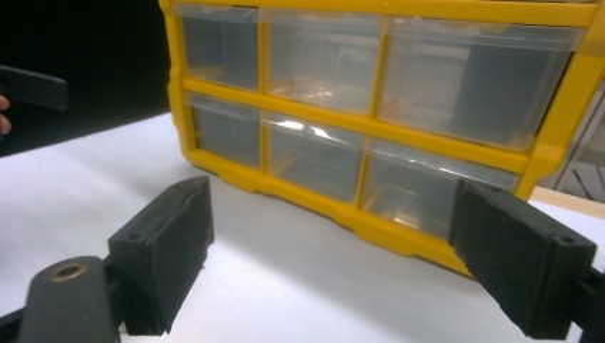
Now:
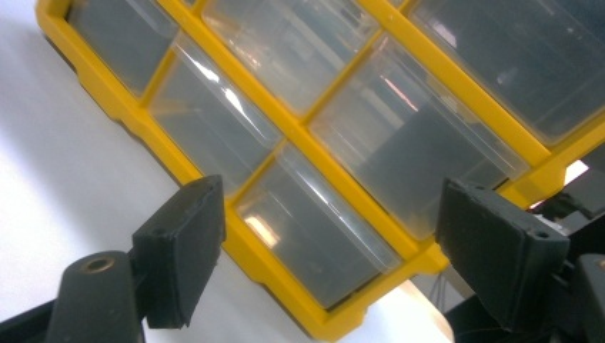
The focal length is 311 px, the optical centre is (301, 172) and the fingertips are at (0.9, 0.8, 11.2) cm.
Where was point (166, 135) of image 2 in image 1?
[289, 183]
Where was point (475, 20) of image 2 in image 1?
out of view
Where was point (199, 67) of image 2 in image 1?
[284, 125]
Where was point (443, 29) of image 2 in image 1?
out of view
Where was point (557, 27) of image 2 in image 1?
out of view
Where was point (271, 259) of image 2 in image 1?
[413, 233]
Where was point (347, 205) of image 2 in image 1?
[443, 157]
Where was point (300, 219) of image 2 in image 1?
[422, 192]
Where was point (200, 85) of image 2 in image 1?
[292, 136]
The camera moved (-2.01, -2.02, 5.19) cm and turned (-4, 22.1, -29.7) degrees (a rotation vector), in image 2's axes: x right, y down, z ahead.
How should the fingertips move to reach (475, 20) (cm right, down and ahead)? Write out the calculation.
Same point in image 1: out of view, so can't triangulate
Estimated depth ≈ 17.6 cm
Right of the camera ≈ 10.0 cm
Down from the camera ≈ -8.7 cm
Offset = (right, down, depth) − fingertips = (10.0, -8.7, 17.6) − (0.9, 0.8, 11.2) = (9.1, -9.5, 6.4) cm
Between the fingers? no
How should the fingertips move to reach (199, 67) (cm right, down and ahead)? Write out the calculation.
Same point in image 1: (284, 125)
Lens distortion: small
Corrected for the turn = (284, 125) rotated by (4, -22.1, 29.7) degrees = (195, 63)
Disparity in x = 195 − 199 = -4 px, too small to triangulate
Estimated depth ≈ 23.7 cm
Right of the camera = (x − centre x) × depth / focal length = (199 − 301) × 23.7 / 311 = -7.8 cm
Down from the camera = (y − centre y) × depth / focal length = (67 − 172) × 23.7 / 311 = -8.0 cm
Offset = (right, down, depth) − fingertips = (-7.8, -8.0, 23.7) − (0.9, 0.8, 11.2) = (-8.7, -8.8, 12.5) cm
Between the fingers? no
